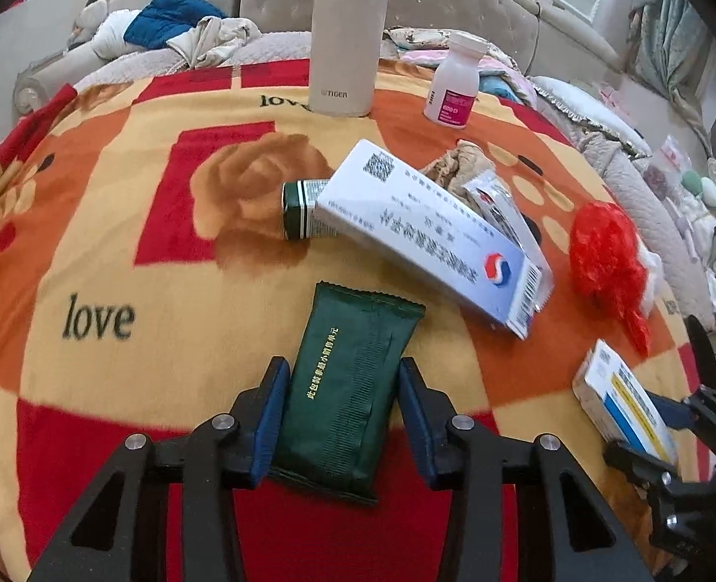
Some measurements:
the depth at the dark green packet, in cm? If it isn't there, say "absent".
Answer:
10.9 cm
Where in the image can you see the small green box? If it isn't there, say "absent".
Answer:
column 302, row 209
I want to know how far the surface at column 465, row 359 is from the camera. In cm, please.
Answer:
13.8 cm
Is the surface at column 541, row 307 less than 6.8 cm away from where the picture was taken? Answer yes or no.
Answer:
No
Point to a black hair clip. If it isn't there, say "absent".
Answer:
absent
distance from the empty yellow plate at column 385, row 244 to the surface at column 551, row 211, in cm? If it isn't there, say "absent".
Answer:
absent
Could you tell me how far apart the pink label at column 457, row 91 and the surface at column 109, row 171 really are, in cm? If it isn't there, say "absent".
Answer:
32.9 cm
